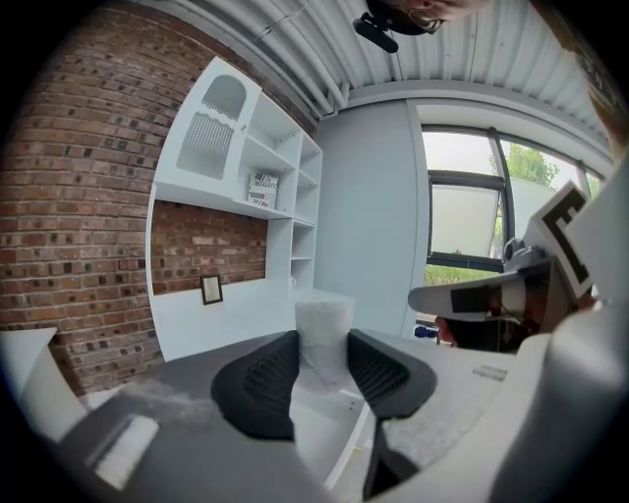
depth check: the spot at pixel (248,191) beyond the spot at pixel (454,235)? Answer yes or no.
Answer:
no
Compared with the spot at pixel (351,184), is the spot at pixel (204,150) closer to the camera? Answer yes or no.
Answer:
yes
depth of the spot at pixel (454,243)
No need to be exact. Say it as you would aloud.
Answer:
one hundred nine centimetres
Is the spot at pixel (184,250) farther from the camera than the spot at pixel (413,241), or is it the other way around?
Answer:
the spot at pixel (413,241)
